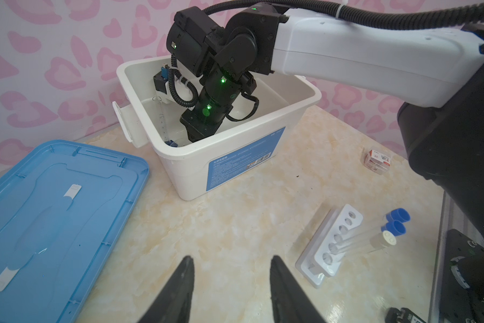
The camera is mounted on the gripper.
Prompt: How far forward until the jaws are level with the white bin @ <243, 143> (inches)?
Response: Roughly 9.1in.

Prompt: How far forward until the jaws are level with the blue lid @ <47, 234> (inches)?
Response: Roughly 6.3in.

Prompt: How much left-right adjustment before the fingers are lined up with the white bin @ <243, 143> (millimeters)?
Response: Right 27mm.

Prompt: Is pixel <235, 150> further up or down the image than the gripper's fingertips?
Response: Up.

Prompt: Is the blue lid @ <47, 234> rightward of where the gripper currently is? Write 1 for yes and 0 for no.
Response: 0

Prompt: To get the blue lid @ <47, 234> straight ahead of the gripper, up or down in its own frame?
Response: Down.

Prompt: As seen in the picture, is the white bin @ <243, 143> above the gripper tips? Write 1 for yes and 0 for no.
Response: 1.

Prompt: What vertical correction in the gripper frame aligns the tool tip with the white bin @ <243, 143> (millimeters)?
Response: Down 26mm.

